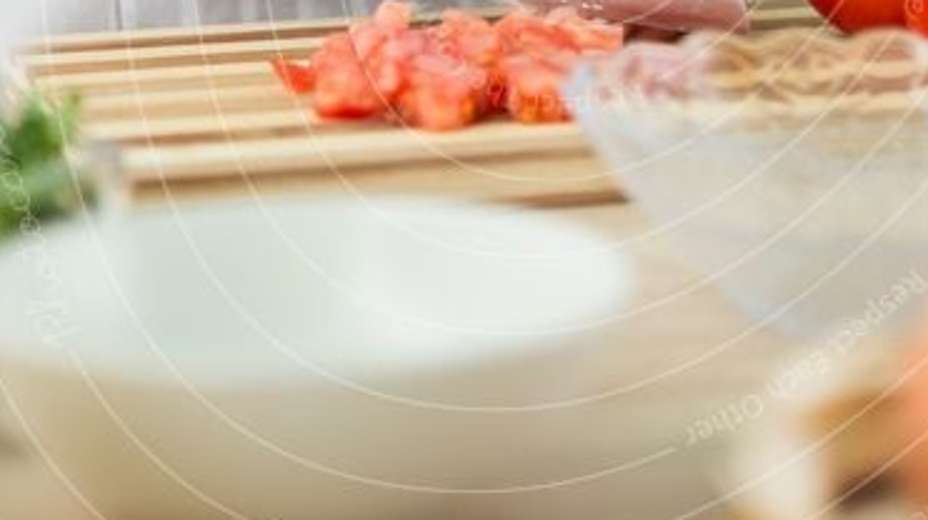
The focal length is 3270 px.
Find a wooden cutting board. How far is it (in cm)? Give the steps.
Pixel: (276, 133)
Edge pixels: (21, 88), (801, 21)
Apparent span = sqrt((801 - 21)^2 + (88 - 21)^2) = 783 px
Physical span: about 26.8 cm
Depth = focal length * physical span / apparent span = 3270 * 26.8 / 783 = 111.9 cm
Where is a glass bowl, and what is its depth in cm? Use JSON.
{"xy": [874, 153], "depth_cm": 103.7}
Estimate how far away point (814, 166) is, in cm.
103.4
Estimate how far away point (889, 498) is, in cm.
98.5
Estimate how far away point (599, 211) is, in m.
1.067
